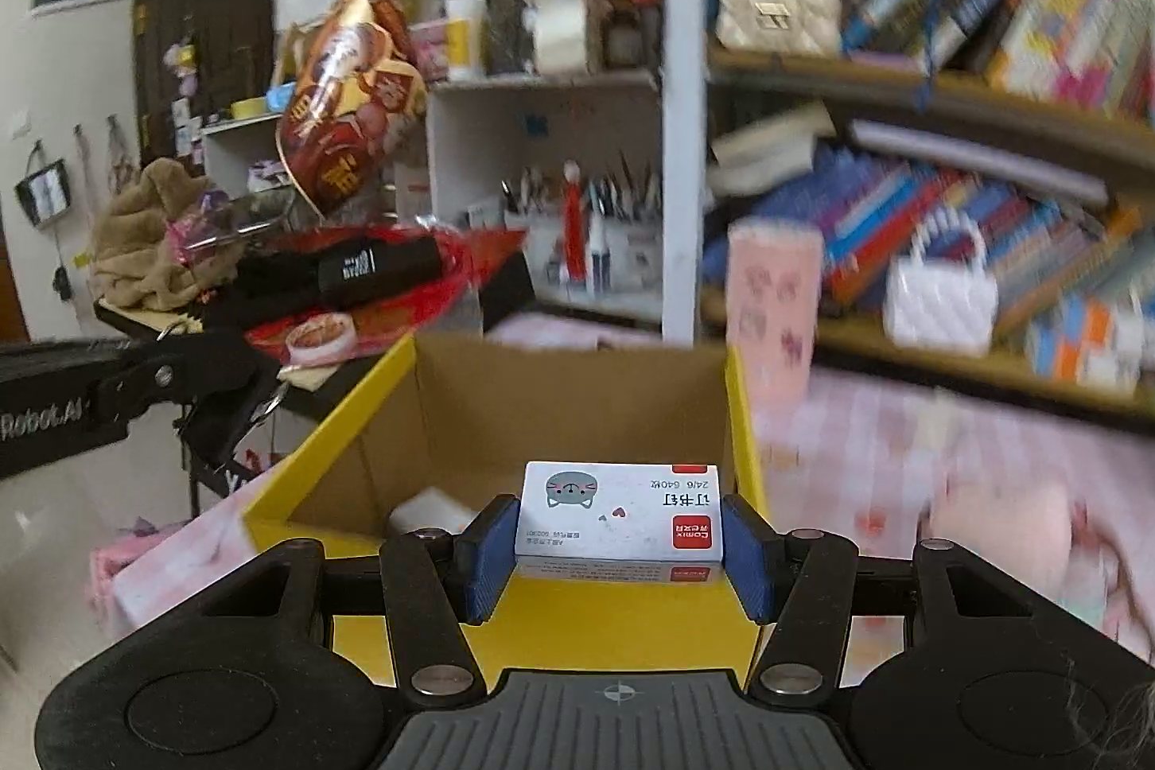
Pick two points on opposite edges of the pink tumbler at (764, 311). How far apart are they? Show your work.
Physical span ~ 8.1 cm
Endpoints: (726, 309), (816, 314)
Apparent span = sqrt((816 - 726)**2 + (314 - 309)**2) = 90 px
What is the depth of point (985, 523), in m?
0.308
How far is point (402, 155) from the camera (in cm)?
89.0
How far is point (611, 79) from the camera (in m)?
0.648
